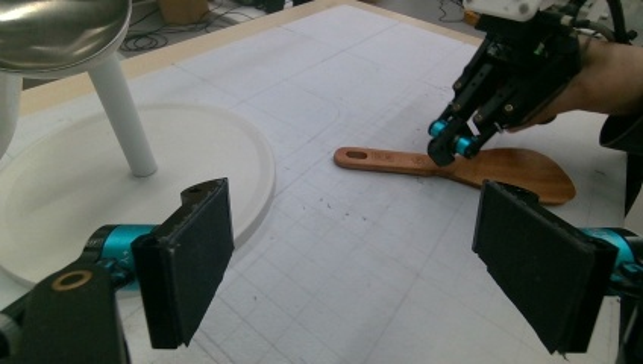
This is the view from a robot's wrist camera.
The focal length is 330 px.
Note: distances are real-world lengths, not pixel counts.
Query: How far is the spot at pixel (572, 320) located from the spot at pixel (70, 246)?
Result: 25.9 cm
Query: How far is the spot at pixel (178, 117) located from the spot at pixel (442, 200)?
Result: 26.0 cm
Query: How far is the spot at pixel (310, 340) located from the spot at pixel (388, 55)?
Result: 43.0 cm
